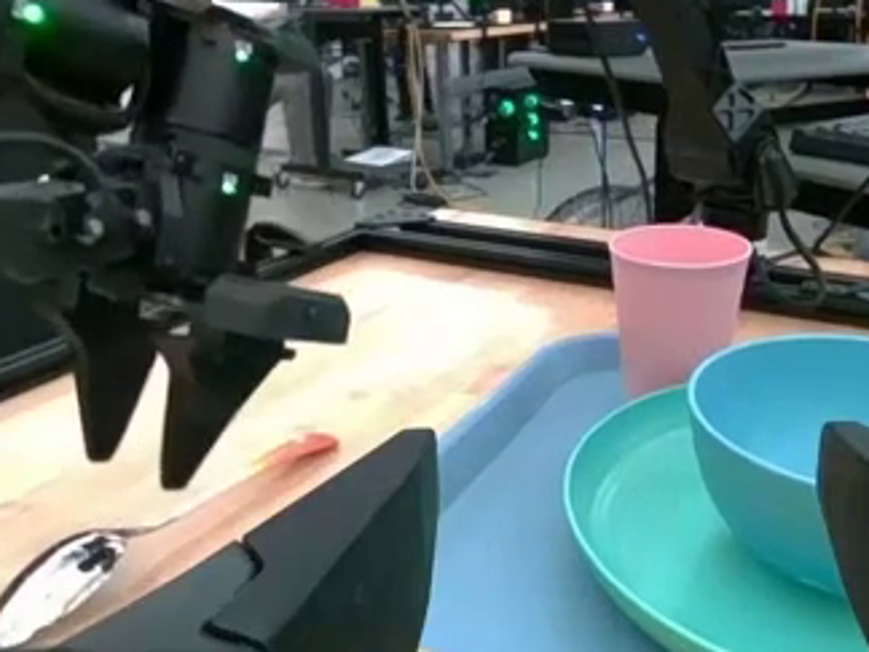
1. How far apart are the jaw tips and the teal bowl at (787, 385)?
34.4 cm
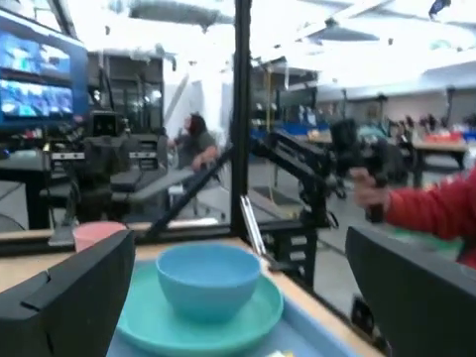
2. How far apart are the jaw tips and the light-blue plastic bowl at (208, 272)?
40.9 cm
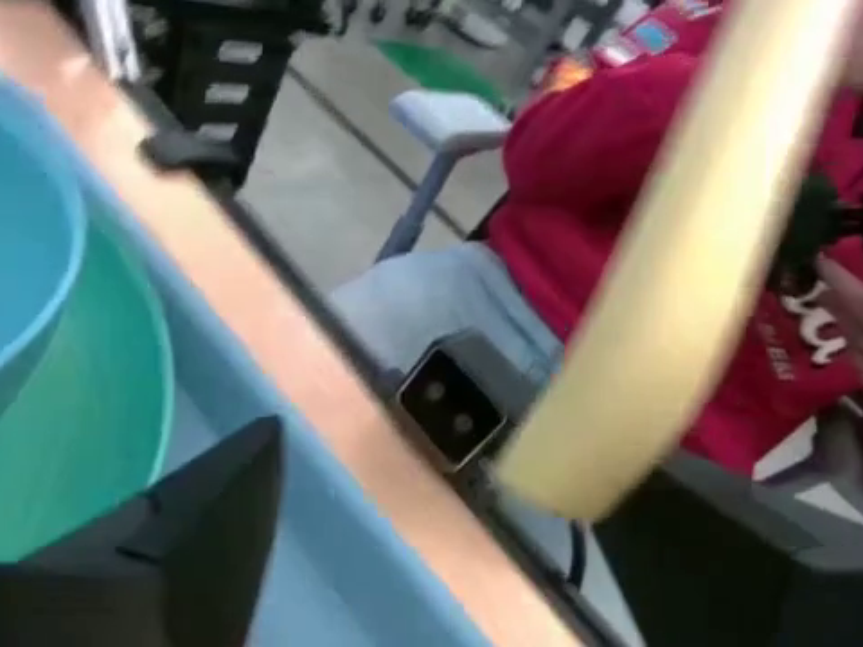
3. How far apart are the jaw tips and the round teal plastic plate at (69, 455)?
12.5 cm
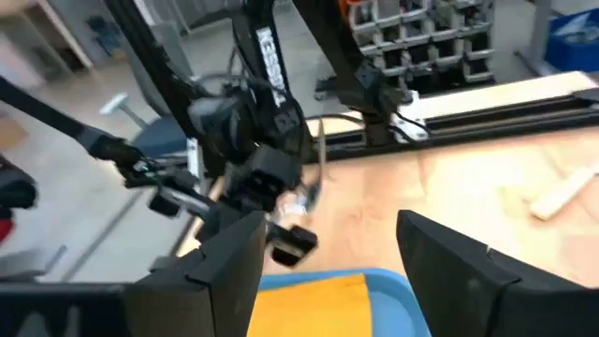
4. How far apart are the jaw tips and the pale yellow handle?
41.9 cm
